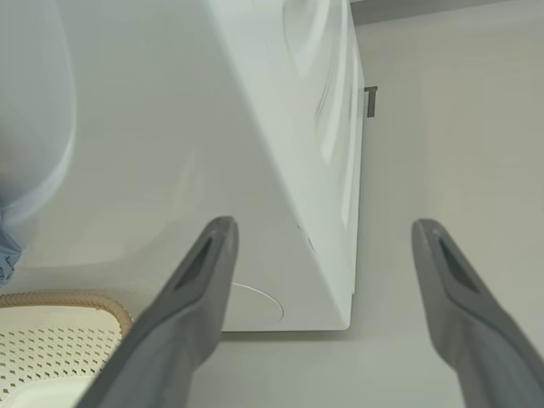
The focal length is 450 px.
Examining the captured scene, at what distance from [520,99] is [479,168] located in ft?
0.491

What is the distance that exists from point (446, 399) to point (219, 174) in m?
0.290

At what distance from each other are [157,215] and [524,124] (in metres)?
0.501

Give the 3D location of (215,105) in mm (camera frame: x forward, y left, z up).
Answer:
(235, 30, 52)

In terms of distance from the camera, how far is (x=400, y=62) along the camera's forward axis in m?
0.737

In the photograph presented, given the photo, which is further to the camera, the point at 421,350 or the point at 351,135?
the point at 351,135

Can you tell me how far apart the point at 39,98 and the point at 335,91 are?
0.273m

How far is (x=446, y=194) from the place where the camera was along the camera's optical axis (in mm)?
531

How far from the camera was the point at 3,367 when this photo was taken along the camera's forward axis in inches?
19.71

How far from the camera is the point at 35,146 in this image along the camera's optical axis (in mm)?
301

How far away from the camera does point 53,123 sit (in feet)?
0.911

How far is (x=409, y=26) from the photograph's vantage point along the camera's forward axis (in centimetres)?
80.3

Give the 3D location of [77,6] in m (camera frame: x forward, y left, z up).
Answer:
(0.203, 0.088, 0.090)

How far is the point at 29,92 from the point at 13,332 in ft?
0.971

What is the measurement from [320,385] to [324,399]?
0.014 metres

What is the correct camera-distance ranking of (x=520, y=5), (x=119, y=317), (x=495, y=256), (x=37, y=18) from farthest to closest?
(x=520, y=5)
(x=495, y=256)
(x=119, y=317)
(x=37, y=18)

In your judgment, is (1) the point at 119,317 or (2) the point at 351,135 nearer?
(1) the point at 119,317

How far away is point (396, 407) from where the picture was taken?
398 mm

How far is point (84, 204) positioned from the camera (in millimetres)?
319

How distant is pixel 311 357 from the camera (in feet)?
1.487

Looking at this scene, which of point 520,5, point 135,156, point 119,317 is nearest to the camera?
point 135,156

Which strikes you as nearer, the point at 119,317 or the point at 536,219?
the point at 119,317

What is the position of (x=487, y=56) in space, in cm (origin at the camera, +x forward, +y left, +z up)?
(68.0, -34.5, 23.7)
